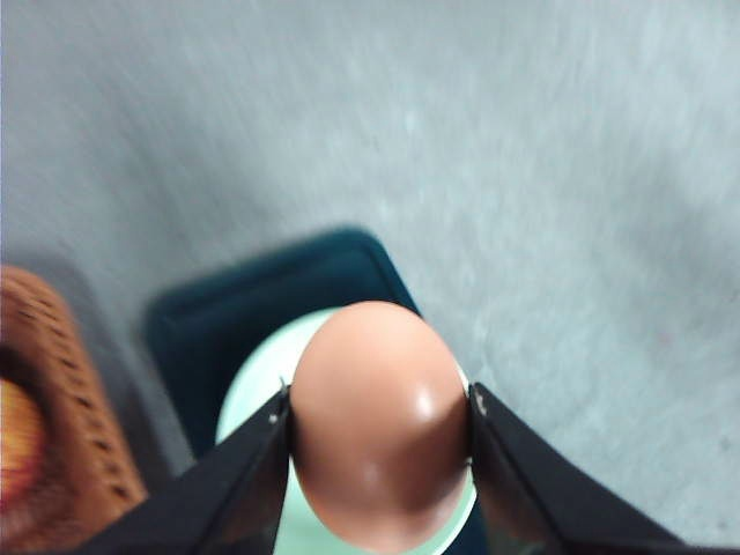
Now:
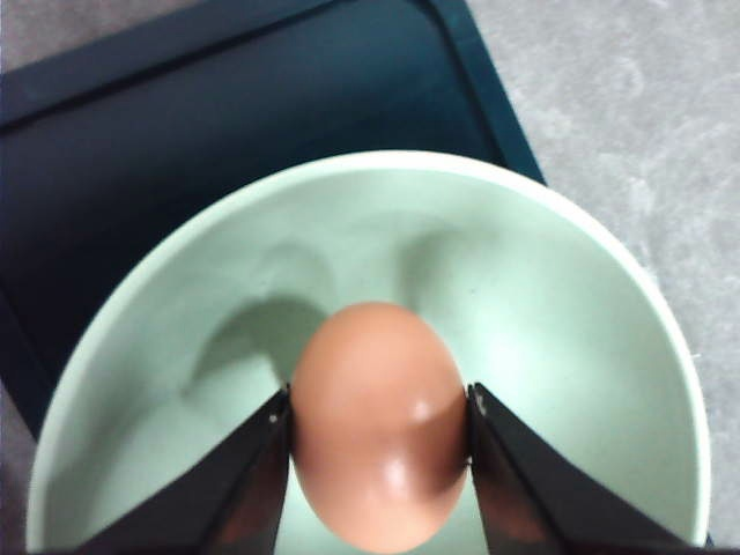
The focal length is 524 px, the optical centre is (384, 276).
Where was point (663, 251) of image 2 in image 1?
[493, 359]
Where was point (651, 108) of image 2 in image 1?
[480, 289]
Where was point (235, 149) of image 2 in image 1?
[281, 314]
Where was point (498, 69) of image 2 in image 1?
[402, 275]
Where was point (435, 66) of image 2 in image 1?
[372, 275]
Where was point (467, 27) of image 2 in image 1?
[386, 258]
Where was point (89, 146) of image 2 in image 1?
[219, 315]
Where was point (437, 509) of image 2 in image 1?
moved
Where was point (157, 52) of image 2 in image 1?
[250, 275]
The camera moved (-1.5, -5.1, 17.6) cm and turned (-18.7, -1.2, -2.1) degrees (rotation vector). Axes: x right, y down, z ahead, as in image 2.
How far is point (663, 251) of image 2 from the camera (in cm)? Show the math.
In image 1: (493, 359)
Lens distortion: small
With the camera's turn undone = (493, 359) rotated by (18.7, 1.2, 2.1) degrees = (505, 191)
Shift in x = 505 - 663 = -158 px
Pixels from centre = 505 - 384 = 121 px
Depth = (focal length * move right - pixels from centre * move ahead) / shift = (524 * (-1.5) - 121 * 17.6) / (-158) = (-786 - 2129.6) / (-158) = -2915.6 / (-158) = 18.5 cm
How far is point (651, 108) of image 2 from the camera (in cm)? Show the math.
In image 1: (480, 289)
Lens distortion: small
With the camera's turn undone = (480, 289) rotated by (18.7, 1.2, 2.1) degrees = (499, 117)
Shift in x = 499 - 651 = -152 px
Pixels from centre = 499 - 384 = 115 px
Depth = (focal length * move right - pixels from centre * move ahead) / shift = (524 * (-1.5) - 115 * 17.6) / (-152) = (-786 - 2024) / (-152) = -2810 / (-152) = 18.5 cm
